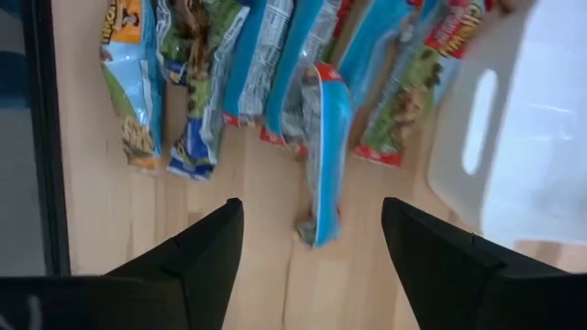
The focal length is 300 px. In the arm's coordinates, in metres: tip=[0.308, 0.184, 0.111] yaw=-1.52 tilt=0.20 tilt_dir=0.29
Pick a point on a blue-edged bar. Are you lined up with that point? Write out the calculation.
Blue-edged bar: at (323, 157)
Where the gripper would land: (315, 171)
Error right in the picture ≈ 0.005 m
Error up in the picture ≈ 0.010 m
Picture right, in the arm's axes = (cos(yaw), sin(yaw)) = (cos(-1.52), sin(-1.52)) = (0.051, -0.999)
Picture up, in the arm's axes = (-sin(yaw), cos(yaw)) = (0.999, 0.051)
Move = error right × picture right + error up × picture up = 0.005 × (0.051, -0.999) + 0.010 × (0.999, 0.051) = (0.010, -0.004) m
Target = tip + move = (0.308, 0.184) + (0.010, -0.004) = (0.318, 0.180) m
Length of the move = √(0.010² + (-0.004)²) = 0.011 m
Lined up (within 0.02 m)? 0.011 < 0.02, so yes
